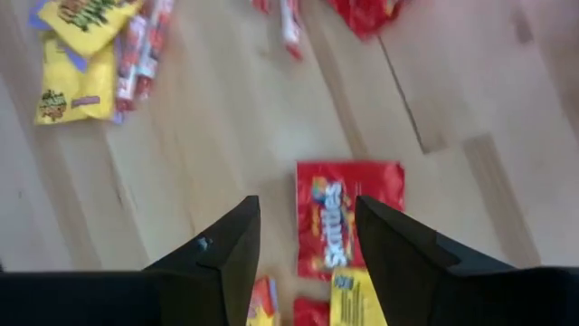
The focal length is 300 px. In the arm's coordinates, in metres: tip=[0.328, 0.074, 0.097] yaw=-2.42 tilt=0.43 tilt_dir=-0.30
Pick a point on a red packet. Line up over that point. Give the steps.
Red packet: pixel (332, 181)
Where the gripper would land: (336, 189)
Error right in the picture ≈ -0.002 m
Error up in the picture ≈ 0.006 m
Picture right, in the arm's axes = (cos(yaw), sin(yaw)) = (cos(-2.42), sin(-2.42)) = (-0.751, -0.661)
Picture up, in the arm's axes = (-sin(yaw), cos(yaw)) = (0.661, -0.751)
Move = error right × picture right + error up × picture up = -0.002 × (-0.751, -0.661) + 0.006 × (0.661, -0.751) = (0.005, -0.003) m
Goal = tip + move = (0.328, 0.074) + (0.005, -0.003) = (0.333, 0.071) m
Distance to move = √(0.005² + (-0.003)²) = 0.006 m
Already lined up (within 0.02 m)? 0.006 < 0.02, so yes
